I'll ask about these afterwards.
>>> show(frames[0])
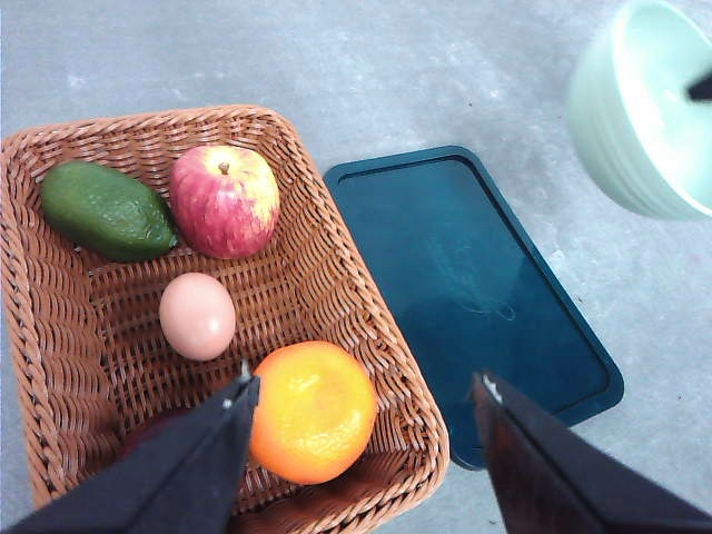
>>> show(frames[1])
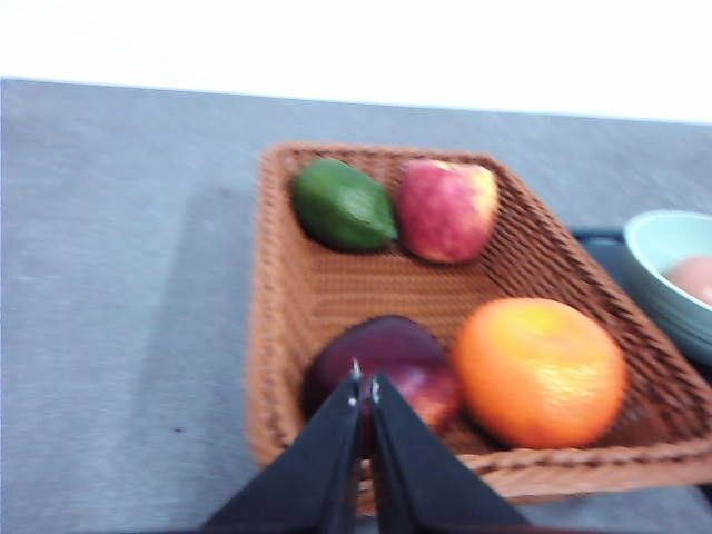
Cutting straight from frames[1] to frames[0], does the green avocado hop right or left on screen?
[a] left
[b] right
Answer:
a
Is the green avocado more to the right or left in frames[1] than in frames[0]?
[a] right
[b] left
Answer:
a
